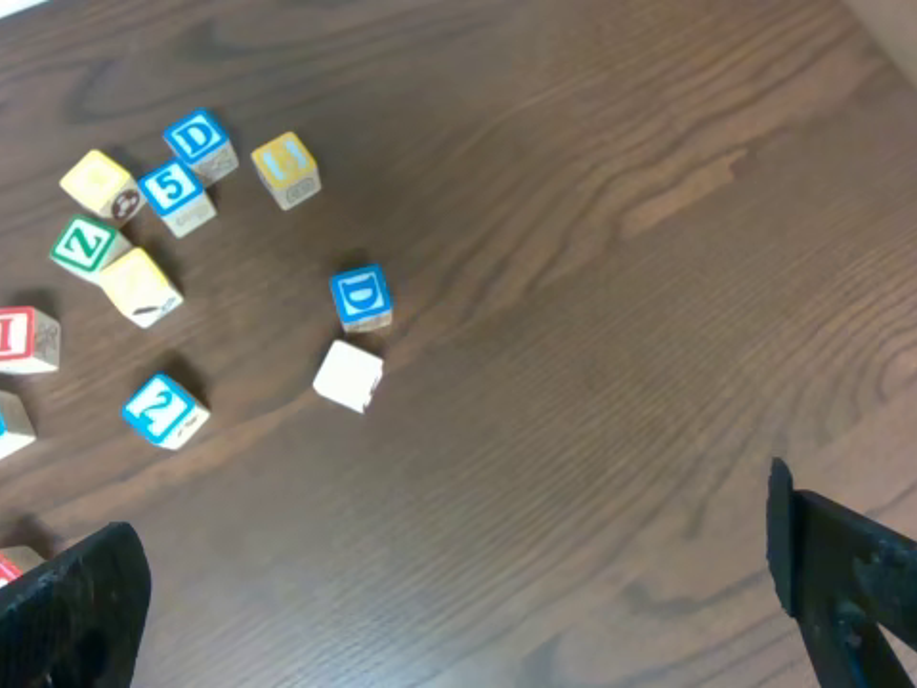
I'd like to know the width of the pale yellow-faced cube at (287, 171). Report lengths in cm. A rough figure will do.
It's about 3 cm across.
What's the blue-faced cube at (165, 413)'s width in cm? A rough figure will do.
Something like 4 cm.
